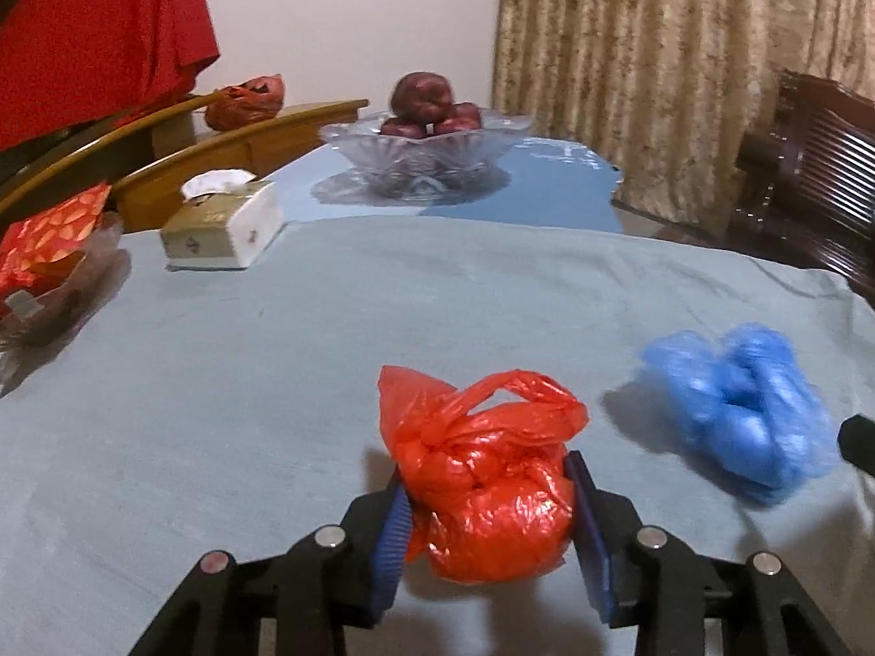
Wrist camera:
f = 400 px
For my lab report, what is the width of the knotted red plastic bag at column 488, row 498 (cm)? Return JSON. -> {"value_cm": 4.4}
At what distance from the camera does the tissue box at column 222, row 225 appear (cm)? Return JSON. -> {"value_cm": 27.5}
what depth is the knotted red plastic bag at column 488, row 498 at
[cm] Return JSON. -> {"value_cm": 9.5}
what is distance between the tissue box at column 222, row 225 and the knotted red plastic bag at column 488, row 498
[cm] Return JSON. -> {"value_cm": 33.3}
